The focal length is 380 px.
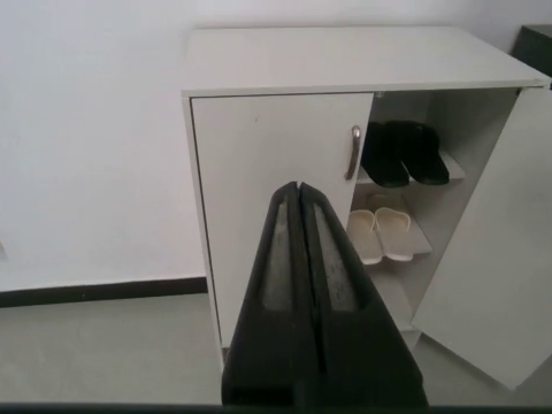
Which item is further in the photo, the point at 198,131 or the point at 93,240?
the point at 93,240

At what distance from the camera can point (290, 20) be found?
2.513ft

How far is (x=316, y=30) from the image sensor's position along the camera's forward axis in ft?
2.50

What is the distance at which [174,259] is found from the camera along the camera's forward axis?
3.767 ft

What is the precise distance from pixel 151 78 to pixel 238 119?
1.121 ft

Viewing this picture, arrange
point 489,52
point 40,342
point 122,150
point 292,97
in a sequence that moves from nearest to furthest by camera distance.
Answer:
point 292,97
point 489,52
point 122,150
point 40,342

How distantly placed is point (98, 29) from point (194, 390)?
36.59 inches

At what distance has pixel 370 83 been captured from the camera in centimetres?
56.1

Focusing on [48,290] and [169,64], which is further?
[48,290]

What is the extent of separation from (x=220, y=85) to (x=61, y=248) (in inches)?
31.74

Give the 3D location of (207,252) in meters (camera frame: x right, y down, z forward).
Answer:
(-0.133, 0.088, 0.724)

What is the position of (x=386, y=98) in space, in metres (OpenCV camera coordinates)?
(0.258, -0.253, 0.878)

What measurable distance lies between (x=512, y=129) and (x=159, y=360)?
3.453 feet

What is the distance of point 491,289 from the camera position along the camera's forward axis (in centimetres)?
83.3

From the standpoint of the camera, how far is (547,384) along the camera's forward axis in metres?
1.15

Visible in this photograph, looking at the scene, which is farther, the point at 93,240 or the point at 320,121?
the point at 93,240

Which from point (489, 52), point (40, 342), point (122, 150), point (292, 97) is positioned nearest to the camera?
point (292, 97)

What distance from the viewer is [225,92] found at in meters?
0.53

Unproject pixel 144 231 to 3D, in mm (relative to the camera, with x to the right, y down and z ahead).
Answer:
(-375, 71, 1057)

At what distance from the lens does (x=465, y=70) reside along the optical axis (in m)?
0.63

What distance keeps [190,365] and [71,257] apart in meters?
0.47

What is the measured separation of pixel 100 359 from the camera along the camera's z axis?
1.08 meters

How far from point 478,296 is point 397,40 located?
23.22 inches
